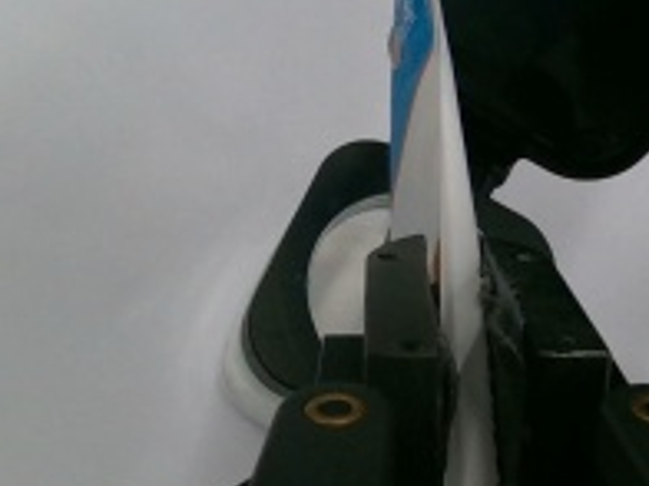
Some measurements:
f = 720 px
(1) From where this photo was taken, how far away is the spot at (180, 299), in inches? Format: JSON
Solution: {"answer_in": 10.0}
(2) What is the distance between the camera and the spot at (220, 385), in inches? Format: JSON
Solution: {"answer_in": 9.7}
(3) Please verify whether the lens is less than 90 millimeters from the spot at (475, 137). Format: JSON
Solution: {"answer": false}
